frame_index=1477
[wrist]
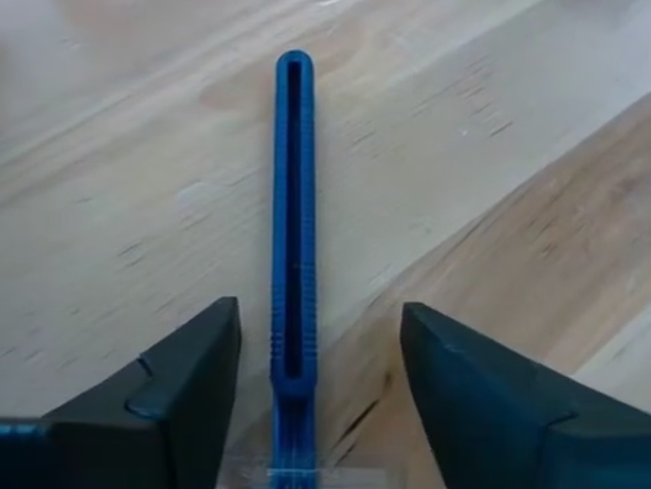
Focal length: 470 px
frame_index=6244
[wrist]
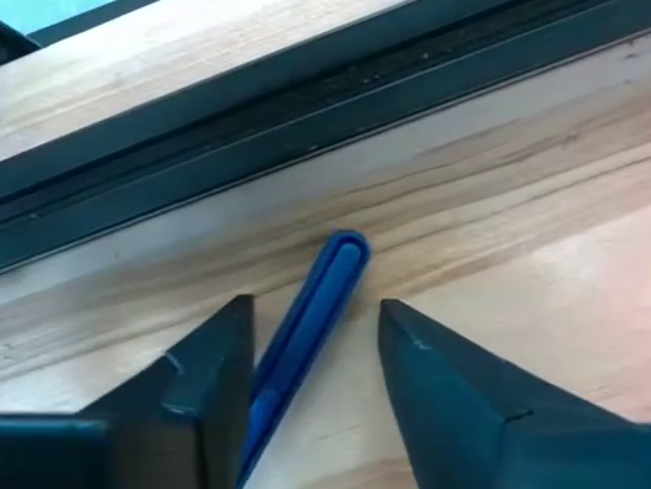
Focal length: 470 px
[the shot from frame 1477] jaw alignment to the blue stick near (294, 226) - Left 0.01 m / up 0.02 m.
